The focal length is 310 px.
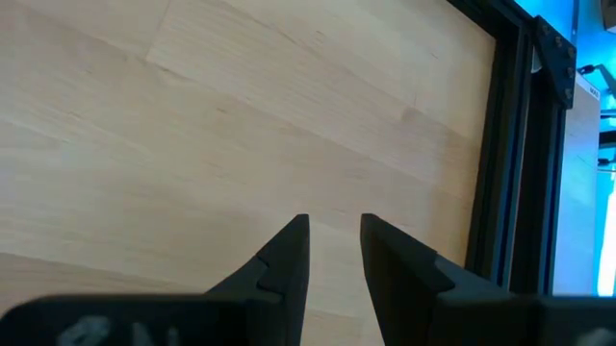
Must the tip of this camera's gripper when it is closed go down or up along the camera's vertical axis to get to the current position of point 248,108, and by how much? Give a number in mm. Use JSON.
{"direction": "up", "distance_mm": 54}

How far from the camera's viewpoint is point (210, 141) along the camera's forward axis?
0.158 metres

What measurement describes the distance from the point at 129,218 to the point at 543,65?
335mm

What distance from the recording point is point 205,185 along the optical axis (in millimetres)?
155

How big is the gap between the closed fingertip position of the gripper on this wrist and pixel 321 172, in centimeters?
7.7

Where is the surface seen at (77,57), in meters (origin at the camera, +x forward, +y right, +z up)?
(0.136, -0.101, 0.052)

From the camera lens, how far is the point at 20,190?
0.123 meters

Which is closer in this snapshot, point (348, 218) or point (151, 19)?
point (151, 19)

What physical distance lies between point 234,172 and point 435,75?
17.1 cm

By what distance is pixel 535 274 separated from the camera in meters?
0.235

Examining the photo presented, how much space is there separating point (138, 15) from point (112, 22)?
0.039 feet

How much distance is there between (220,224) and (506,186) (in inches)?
8.26

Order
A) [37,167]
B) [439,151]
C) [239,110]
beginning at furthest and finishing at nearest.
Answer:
[439,151] → [239,110] → [37,167]

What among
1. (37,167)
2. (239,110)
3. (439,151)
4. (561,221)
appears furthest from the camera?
(561,221)

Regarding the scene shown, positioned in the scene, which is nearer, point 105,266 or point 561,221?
point 105,266

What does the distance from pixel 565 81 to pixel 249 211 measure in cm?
31.0

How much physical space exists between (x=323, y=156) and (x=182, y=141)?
7.9 centimetres

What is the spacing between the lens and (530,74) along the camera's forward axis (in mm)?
260

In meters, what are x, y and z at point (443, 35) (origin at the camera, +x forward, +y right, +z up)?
(0.242, 0.108, 0.109)

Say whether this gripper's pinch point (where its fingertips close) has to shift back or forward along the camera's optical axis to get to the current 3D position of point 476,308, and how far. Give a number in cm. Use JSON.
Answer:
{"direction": "back", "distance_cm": 6.3}

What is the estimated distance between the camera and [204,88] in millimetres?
159

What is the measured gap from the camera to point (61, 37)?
0.438ft

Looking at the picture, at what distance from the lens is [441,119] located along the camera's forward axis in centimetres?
23.3

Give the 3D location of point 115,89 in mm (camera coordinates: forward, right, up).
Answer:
(141, -87, 39)

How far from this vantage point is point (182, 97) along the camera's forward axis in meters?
0.154

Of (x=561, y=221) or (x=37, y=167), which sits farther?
(x=561, y=221)

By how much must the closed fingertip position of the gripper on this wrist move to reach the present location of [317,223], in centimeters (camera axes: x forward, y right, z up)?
(7.1, -0.4, -1.0)
